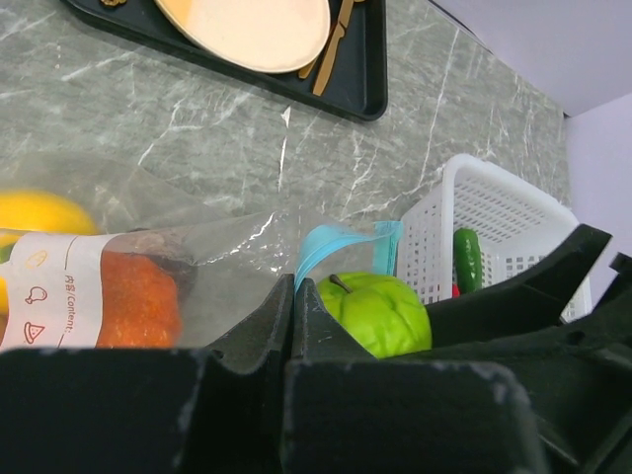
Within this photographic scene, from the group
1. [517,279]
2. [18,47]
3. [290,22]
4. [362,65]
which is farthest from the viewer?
[362,65]

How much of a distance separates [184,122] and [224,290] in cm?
15.3

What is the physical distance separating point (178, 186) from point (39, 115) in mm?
110

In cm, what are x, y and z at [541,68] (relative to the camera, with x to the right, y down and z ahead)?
(41.3, -31.1, 69.4)

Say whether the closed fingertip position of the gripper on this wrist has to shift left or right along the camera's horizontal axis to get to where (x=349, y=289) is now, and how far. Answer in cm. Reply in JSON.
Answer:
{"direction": "right", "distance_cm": 2.3}

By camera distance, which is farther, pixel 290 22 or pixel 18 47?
pixel 290 22

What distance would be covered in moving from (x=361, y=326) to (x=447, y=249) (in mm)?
199

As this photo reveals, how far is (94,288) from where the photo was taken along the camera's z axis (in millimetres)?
224

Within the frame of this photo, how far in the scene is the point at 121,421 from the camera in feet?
0.10

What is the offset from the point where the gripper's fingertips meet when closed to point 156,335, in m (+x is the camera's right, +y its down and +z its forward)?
(-0.092, 0.042, 0.089)

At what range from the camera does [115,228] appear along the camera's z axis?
29.7 cm

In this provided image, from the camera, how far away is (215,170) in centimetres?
35.0

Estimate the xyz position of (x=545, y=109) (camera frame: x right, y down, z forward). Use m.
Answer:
(0.443, -0.250, 0.733)

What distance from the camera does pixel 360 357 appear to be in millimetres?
77

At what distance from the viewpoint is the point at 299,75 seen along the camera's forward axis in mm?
417

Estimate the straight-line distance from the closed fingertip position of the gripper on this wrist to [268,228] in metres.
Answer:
0.22

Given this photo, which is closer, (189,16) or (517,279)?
(517,279)

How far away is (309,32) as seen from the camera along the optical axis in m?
0.43

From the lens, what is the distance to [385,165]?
46.9 centimetres

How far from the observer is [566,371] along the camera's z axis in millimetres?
137

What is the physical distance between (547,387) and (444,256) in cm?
20.4

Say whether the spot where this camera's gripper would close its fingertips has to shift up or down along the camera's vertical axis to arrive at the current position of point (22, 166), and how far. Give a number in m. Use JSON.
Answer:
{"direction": "up", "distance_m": 0.070}

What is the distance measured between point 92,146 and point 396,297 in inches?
10.29

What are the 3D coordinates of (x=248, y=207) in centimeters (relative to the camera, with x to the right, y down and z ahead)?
(-6.2, -3.0, 36.1)

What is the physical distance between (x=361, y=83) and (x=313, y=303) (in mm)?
421

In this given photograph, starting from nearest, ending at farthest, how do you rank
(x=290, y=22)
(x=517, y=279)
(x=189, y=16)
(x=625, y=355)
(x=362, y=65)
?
(x=625, y=355) → (x=517, y=279) → (x=189, y=16) → (x=290, y=22) → (x=362, y=65)

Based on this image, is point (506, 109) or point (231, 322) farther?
point (506, 109)
